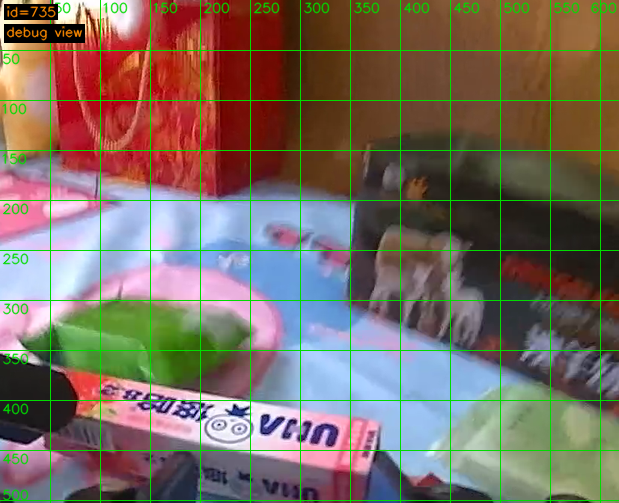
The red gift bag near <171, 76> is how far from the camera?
Depth: 42.8cm.
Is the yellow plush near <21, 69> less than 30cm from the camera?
no
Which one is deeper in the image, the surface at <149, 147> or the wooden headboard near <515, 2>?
I'd go with the surface at <149, 147>.
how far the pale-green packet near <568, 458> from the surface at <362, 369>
roughly 9.9cm
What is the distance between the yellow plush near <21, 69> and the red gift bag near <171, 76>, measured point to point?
It's about 21.1cm.
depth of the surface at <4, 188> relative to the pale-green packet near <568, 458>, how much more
It's 29.9cm deeper.
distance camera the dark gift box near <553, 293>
Roughly 21.7cm.
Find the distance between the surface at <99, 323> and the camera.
About 22.6cm from the camera.
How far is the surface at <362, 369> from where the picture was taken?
I'd say 23.6cm.
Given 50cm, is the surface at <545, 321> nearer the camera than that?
yes
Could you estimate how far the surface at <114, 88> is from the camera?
Somewhere near 46.0cm.
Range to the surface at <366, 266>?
It's 27.6cm away.
